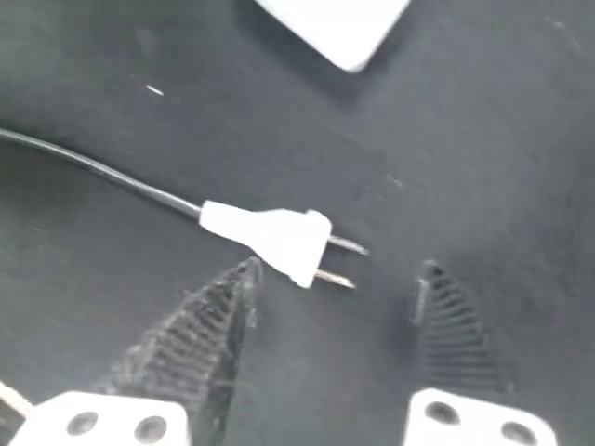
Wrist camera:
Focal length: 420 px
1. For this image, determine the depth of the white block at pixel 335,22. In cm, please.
Looks like 12.1cm.
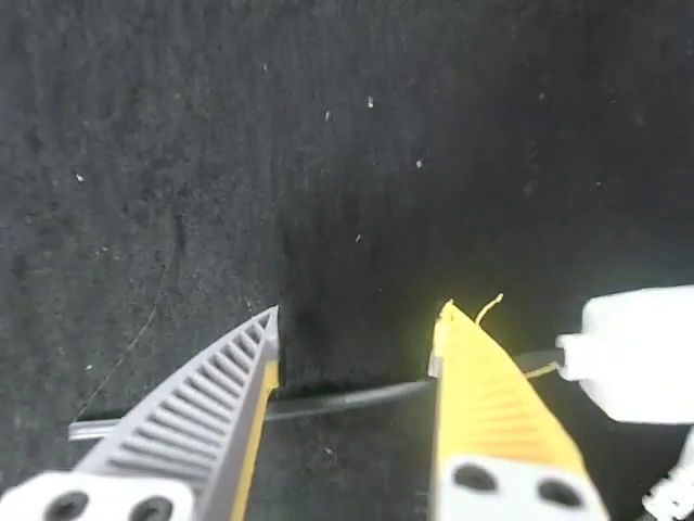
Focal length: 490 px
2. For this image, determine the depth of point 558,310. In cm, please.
Looks like 13.3cm.
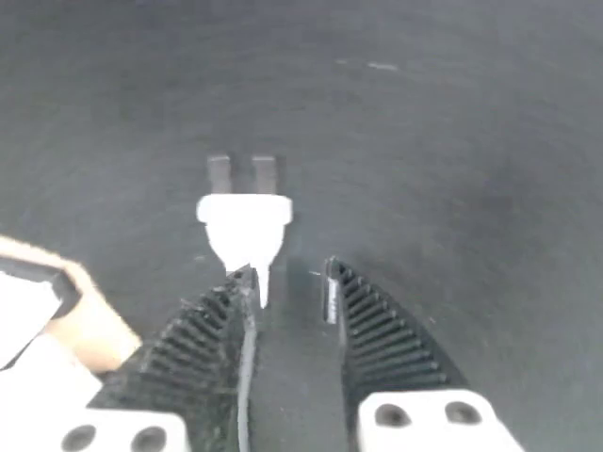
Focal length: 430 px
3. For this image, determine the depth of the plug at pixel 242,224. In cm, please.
Looks like 13.1cm.
